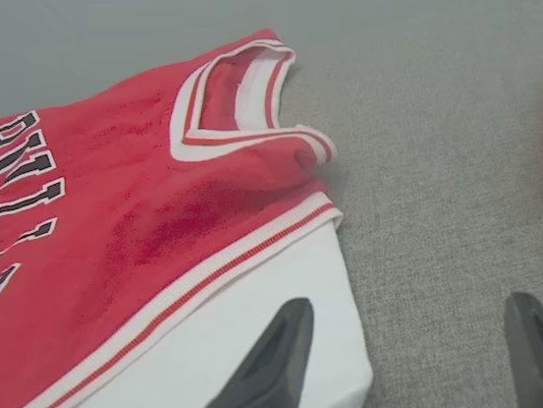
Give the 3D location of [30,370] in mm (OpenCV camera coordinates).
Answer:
(-82, 58, 192)

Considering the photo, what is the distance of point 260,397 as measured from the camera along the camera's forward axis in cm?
7.8

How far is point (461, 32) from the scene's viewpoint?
270 millimetres

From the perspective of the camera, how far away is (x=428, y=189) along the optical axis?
0.179 metres

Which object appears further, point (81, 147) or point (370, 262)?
point (81, 147)

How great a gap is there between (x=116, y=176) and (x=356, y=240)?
0.469 feet

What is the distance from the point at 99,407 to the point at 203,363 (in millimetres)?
36

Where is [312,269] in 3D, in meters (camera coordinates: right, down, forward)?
(0.014, 0.023, 0.169)

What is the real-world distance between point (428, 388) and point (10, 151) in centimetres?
26.5

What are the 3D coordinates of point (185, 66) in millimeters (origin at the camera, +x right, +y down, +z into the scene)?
(-49, -82, 318)

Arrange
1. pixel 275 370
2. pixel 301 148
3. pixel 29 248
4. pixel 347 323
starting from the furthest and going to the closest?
pixel 29 248 → pixel 301 148 → pixel 347 323 → pixel 275 370

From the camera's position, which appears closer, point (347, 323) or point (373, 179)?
point (347, 323)

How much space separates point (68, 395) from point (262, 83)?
0.187 metres

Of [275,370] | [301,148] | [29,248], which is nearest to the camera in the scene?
[275,370]

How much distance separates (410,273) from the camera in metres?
0.154

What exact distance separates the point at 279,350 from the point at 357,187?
0.392 ft

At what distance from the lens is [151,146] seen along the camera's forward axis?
0.898ft

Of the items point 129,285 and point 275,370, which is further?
point 129,285

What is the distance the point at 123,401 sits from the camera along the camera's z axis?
168mm

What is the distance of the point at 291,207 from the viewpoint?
190 mm

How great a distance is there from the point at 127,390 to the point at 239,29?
0.532m

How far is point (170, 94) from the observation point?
296 mm

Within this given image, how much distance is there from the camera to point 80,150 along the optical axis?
0.291m
